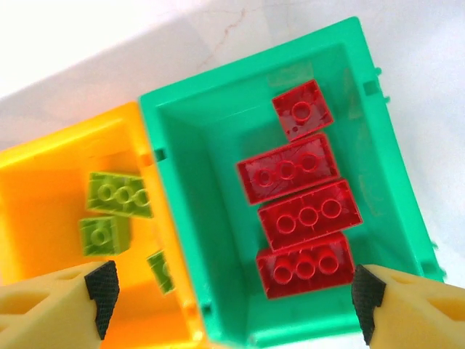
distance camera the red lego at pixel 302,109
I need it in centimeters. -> 19.1 cm
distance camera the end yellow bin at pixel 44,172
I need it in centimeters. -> 20.9 cm
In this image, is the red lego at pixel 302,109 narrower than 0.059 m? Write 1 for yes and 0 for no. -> 1
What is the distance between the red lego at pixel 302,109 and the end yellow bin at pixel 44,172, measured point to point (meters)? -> 0.191 m
